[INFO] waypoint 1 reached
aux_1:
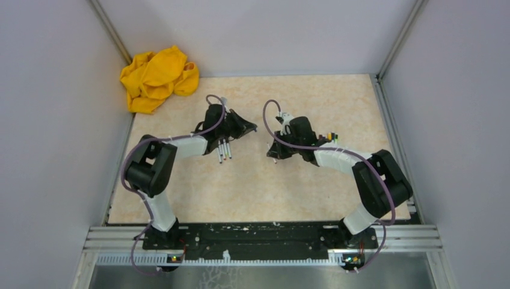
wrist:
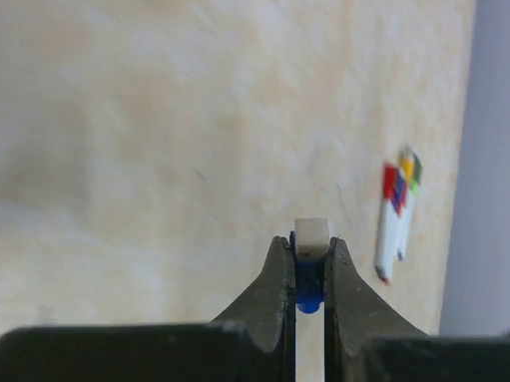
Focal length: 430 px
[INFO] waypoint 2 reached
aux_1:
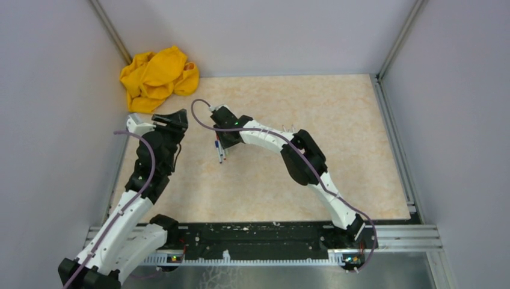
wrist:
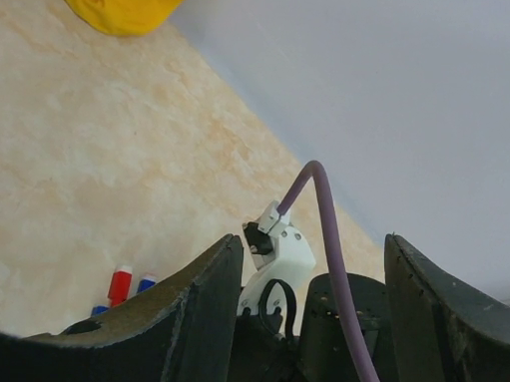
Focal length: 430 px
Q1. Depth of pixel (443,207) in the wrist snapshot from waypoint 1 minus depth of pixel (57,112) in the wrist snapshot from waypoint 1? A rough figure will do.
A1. by 0.42 m

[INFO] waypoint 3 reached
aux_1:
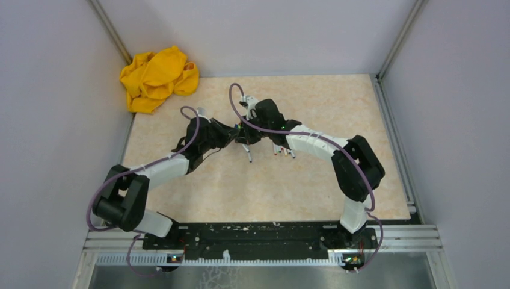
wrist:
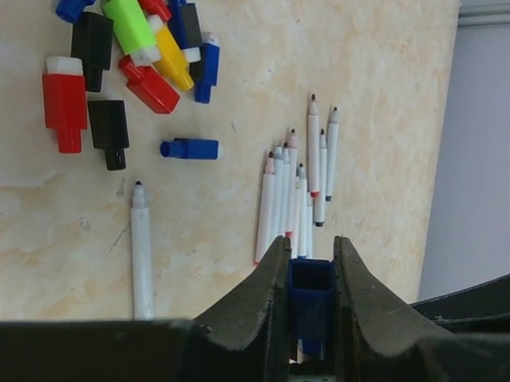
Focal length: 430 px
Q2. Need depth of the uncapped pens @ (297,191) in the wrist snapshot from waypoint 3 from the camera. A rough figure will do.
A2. About 0.35 m.

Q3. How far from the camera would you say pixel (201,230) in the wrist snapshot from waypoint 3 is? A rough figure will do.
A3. 0.28 m.

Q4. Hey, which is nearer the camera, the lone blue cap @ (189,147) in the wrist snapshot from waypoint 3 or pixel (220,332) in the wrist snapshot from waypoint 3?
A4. It's pixel (220,332) in the wrist snapshot from waypoint 3.

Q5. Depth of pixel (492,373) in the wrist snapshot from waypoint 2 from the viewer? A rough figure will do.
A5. It's roughly 0.06 m from the lens.

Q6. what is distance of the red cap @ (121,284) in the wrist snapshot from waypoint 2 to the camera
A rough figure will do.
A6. 0.40 m, roughly.

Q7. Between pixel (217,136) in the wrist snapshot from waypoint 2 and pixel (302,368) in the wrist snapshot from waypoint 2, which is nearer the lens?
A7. That's pixel (302,368) in the wrist snapshot from waypoint 2.

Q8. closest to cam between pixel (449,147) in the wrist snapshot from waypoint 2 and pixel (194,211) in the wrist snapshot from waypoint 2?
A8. It's pixel (194,211) in the wrist snapshot from waypoint 2.

